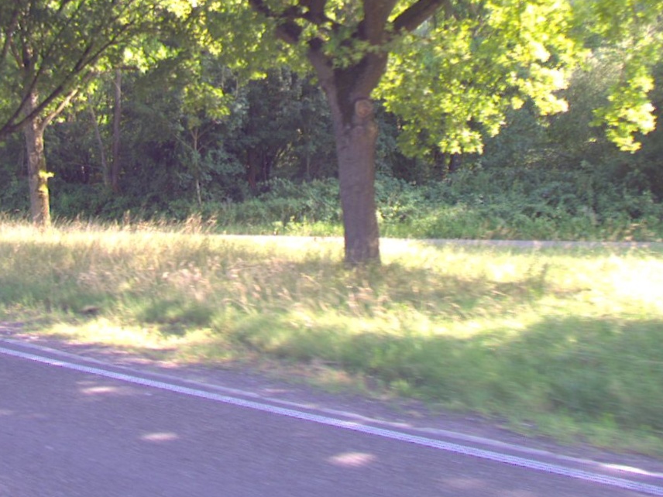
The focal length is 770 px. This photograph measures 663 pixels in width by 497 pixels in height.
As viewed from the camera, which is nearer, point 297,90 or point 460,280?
point 460,280

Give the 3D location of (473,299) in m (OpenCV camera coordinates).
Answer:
(1.79, 0.63, 10.70)

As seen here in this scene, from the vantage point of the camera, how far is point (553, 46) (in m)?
18.6

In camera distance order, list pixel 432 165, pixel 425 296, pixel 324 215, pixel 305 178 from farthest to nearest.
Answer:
1. pixel 432 165
2. pixel 305 178
3. pixel 324 215
4. pixel 425 296

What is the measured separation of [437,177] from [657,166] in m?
9.06

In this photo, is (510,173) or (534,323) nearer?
(534,323)

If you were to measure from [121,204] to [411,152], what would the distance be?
1530cm

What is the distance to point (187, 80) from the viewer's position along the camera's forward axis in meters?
16.4

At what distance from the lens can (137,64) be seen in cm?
2418

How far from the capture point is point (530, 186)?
1148 inches

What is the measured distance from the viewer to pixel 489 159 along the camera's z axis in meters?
31.8

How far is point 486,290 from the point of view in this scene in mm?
11942

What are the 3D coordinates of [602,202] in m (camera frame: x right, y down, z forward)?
(8.17, -1.47, 25.93)

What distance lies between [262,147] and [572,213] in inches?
480

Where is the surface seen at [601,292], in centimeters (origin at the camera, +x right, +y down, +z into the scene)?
(357, 55, 1149)

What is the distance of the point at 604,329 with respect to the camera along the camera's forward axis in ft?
27.7

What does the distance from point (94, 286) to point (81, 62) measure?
8584 mm

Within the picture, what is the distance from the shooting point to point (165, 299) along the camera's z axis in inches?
380

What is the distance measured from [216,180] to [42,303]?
71.9 feet

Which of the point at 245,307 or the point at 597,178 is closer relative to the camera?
the point at 245,307

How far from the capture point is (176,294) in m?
10.0

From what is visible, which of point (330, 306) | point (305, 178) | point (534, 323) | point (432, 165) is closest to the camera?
point (534, 323)

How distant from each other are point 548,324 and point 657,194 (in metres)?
20.5
